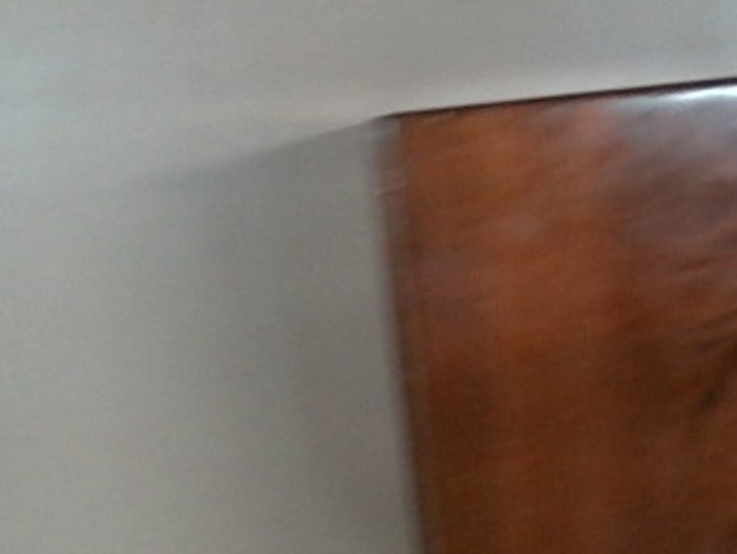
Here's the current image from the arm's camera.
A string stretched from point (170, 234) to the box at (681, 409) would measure 344 mm.
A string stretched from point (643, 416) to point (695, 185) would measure 107 mm.
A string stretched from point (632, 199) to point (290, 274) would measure 273 mm.
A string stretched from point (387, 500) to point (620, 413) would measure 262 mm.
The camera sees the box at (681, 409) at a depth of 409 mm.
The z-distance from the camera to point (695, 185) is 395 mm.
